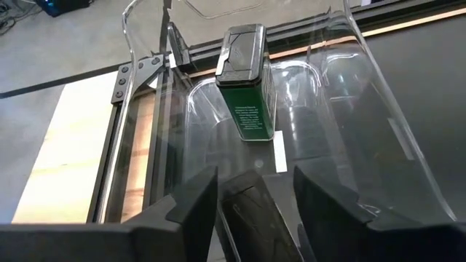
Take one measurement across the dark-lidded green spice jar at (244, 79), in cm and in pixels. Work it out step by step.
Actual size ≈ 9.8 cm
Opposite edges: (236, 26), (253, 140)
Size in the image = √((253 − 236)² + (140 − 26)²) = 115 px
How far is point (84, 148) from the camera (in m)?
0.282
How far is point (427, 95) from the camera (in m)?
0.209
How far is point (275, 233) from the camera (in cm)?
10.5
